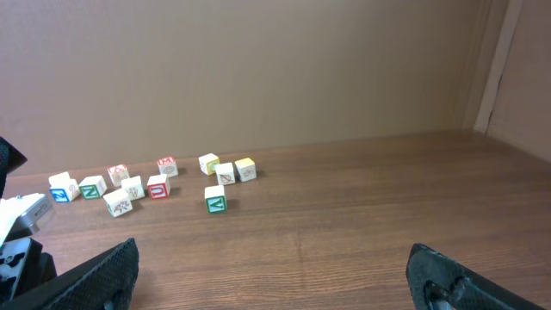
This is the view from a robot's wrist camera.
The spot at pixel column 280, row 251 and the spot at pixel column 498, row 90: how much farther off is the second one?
about 256 mm
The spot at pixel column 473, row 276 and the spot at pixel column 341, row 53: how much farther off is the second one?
about 500 mm
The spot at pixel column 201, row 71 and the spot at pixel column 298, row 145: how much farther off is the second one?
about 91 mm
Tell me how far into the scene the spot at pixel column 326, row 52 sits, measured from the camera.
about 563 mm
